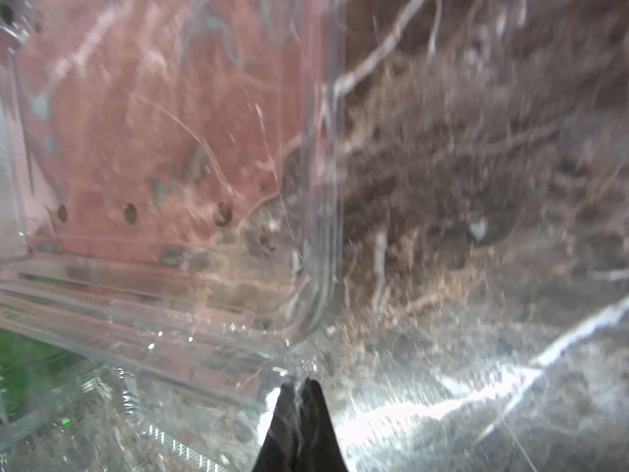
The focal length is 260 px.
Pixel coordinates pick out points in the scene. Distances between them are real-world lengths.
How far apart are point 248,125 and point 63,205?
8.13 inches

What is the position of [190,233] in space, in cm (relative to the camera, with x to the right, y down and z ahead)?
(-9.2, -0.2, 18.9)

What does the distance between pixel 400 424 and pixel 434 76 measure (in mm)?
174

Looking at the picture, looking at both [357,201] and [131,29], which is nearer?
[357,201]

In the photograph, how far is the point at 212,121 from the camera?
180 mm

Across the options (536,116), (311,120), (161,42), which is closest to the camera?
(536,116)

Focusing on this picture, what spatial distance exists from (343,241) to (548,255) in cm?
9.4

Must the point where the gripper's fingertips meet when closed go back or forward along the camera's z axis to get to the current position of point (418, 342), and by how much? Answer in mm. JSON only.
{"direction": "forward", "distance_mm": 52}

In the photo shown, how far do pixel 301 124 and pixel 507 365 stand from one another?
160 mm

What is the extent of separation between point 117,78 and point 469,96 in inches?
9.88

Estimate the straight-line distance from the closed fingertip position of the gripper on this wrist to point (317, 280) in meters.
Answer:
0.07

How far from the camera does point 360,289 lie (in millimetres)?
154

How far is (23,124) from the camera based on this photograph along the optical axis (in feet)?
0.81

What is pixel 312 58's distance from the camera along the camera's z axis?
157mm

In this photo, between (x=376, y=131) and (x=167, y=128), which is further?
(x=167, y=128)

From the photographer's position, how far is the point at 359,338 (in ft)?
0.51

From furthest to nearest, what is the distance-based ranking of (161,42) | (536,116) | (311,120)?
(161,42), (311,120), (536,116)

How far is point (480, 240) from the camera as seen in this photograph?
136mm

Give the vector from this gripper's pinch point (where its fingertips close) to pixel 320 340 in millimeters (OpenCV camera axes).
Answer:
(10, 7, 69)

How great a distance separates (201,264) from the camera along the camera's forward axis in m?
0.19

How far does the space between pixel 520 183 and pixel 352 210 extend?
3.06 inches

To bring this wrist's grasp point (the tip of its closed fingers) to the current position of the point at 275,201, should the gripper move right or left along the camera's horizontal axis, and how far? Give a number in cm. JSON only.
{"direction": "left", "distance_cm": 1.9}

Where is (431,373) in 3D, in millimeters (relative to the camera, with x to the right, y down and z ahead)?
(61, 69, 144)

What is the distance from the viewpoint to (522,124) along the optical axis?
0.13 m

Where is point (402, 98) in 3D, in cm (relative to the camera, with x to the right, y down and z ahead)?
(4.5, -6.7, 14.4)

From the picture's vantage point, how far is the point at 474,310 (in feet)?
0.45
